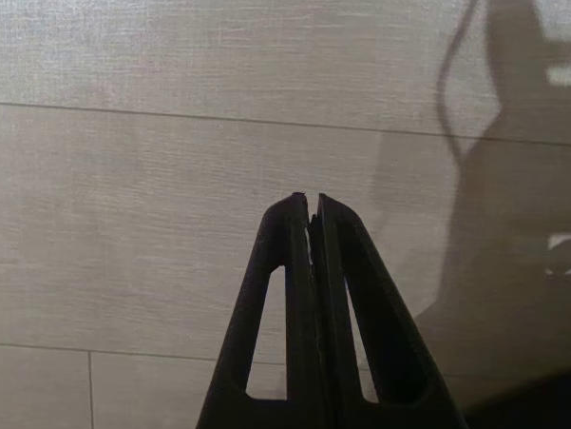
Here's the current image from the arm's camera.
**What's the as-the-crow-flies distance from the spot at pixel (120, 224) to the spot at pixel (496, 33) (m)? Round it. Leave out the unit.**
0.29

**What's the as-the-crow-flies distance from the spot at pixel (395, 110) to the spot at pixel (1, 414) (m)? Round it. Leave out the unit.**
0.41

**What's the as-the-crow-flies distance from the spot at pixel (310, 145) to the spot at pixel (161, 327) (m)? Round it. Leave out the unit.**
0.19

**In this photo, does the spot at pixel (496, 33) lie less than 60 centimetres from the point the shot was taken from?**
yep

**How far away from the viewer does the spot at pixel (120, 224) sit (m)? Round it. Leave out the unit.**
0.45

